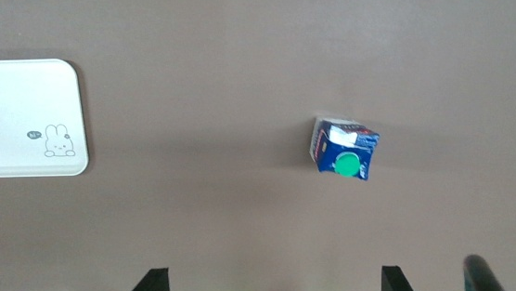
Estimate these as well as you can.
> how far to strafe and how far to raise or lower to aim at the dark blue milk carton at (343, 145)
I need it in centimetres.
7.2 cm to the right, then 1.9 cm up
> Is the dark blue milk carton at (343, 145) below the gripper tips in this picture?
no
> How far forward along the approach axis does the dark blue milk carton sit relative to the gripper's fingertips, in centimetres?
31.1 cm
